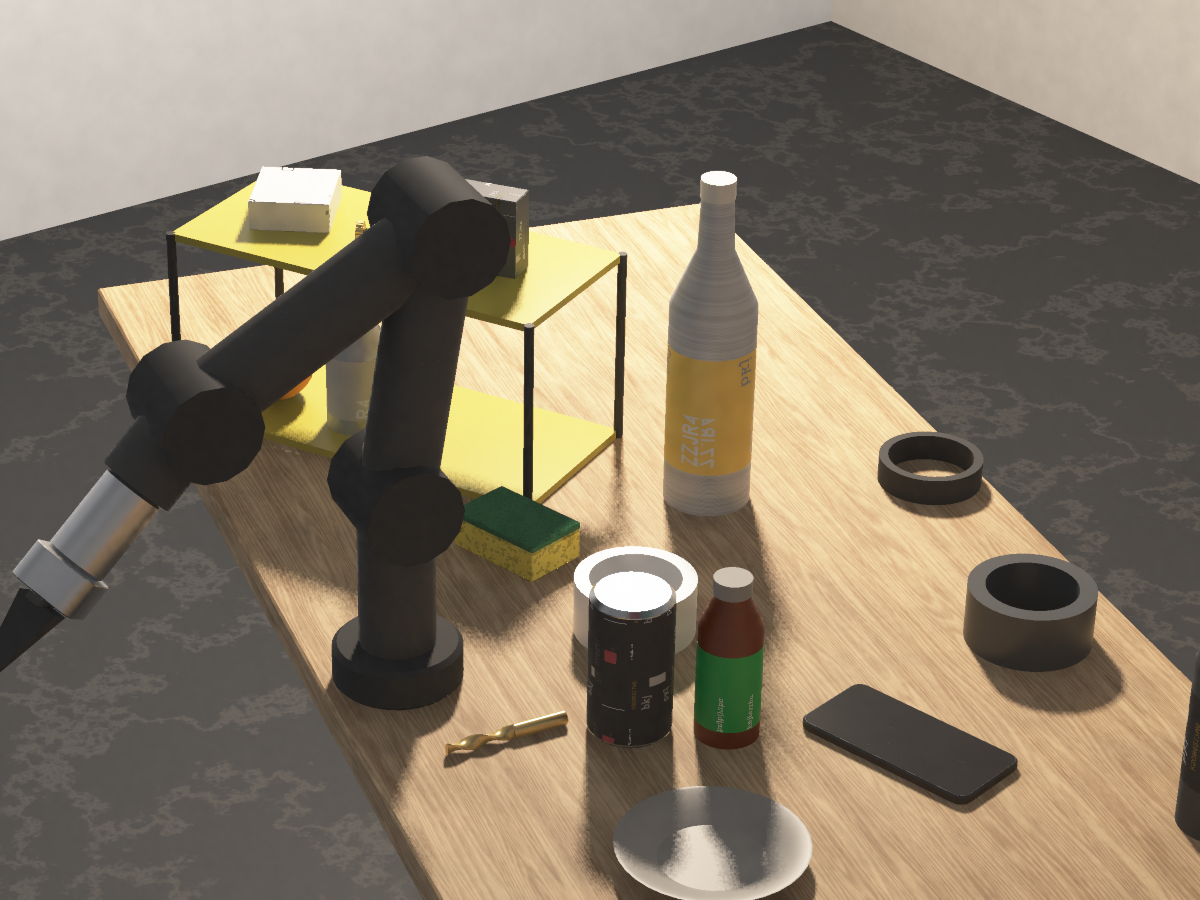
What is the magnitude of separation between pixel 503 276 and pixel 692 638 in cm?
38.1

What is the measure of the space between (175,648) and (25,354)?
2.925 feet

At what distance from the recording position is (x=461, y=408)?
280.4cm

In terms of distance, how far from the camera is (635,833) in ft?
7.270

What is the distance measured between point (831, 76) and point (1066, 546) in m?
1.752

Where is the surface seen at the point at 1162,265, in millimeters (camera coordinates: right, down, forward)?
(921, -302, 5019)

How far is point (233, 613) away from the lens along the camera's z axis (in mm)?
4010

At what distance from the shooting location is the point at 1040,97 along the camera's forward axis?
5578 mm

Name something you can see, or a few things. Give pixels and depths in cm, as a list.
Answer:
- can (631, 659): 229.2 cm

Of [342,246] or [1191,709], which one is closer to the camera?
[1191,709]

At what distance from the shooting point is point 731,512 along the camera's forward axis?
2657 millimetres

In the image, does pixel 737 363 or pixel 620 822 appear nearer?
pixel 620 822

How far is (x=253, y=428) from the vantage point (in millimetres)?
2239

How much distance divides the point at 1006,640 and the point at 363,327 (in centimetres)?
58.5

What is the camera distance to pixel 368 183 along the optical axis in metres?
5.253

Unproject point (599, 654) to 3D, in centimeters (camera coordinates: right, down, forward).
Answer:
(0.0, 15.4, 230.2)

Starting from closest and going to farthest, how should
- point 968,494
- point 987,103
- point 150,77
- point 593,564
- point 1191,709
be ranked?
point 1191,709 → point 593,564 → point 968,494 → point 150,77 → point 987,103

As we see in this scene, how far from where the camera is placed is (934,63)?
5.784m
